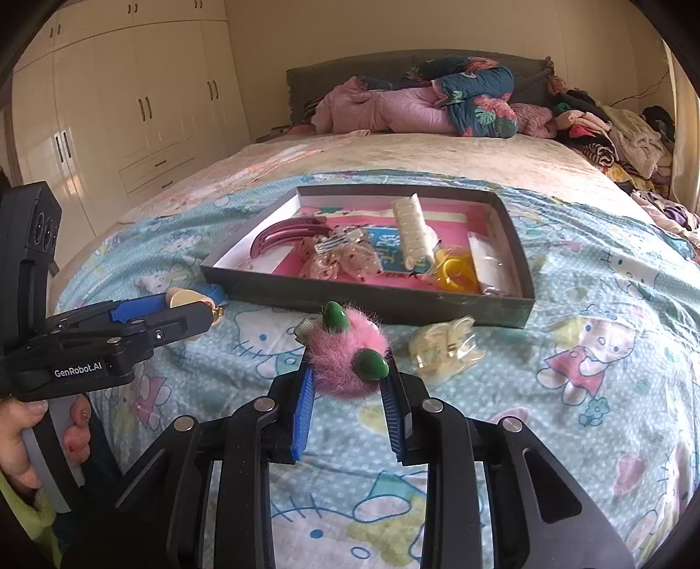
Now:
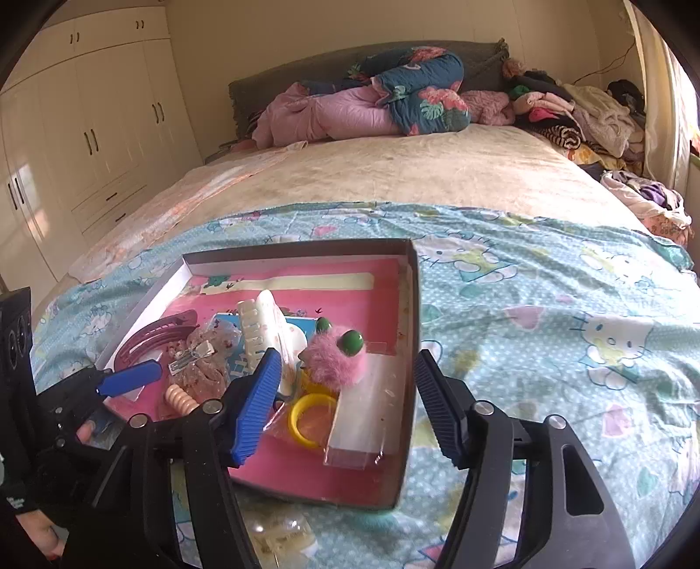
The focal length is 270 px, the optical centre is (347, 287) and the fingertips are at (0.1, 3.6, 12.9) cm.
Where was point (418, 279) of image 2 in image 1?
[505, 212]
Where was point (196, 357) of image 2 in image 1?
[347, 240]
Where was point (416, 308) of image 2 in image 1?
[508, 223]
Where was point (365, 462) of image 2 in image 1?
[500, 293]
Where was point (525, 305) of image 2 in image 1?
[571, 240]
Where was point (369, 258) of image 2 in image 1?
[463, 203]
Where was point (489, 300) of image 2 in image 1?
[546, 237]
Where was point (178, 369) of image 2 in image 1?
[326, 249]
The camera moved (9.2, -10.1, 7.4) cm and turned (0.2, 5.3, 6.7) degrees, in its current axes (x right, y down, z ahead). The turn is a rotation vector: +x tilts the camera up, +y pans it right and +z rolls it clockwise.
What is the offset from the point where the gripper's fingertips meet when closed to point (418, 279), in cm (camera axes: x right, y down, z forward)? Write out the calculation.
Match in image 1: (505, 212)
Lens distortion: too large to triangulate
Estimated depth ~ 20.2 cm
Right of the camera ~ 5.5 cm
Down from the camera ~ -0.6 cm
From the fingertips = (right, down, depth) - fingertips = (5.5, -0.6, 20.2) - (0.1, 3.6, 12.9) = (5.4, -4.2, 7.3) cm
Is that point where the fingertips would close? no
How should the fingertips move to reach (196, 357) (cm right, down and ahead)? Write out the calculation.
Match in image 1: (347, 240)
Lens distortion: too large to triangulate
Estimated depth ~ 18.6 cm
Right of the camera ~ -12.1 cm
Down from the camera ~ 5.7 cm
From the fingertips = (right, down, depth) - fingertips = (-12.1, 5.7, 18.6) - (0.1, 3.6, 12.9) = (-12.2, 2.1, 5.7) cm
Is that point where the fingertips would close? no
